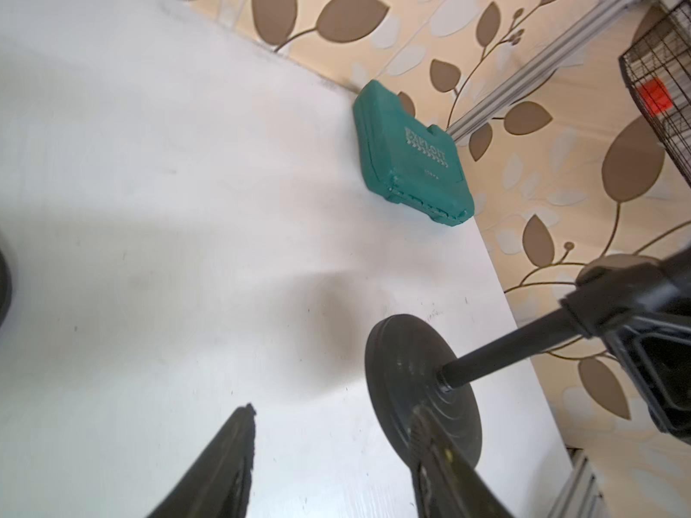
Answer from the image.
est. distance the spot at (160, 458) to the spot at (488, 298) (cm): 56.2
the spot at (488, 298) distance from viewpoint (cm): 57.8
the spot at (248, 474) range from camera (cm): 8.8
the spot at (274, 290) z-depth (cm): 28.7
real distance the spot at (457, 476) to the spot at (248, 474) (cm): 6.2
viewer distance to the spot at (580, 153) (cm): 61.4
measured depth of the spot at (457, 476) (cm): 6.5
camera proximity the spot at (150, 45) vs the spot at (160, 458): spot at (160, 458)
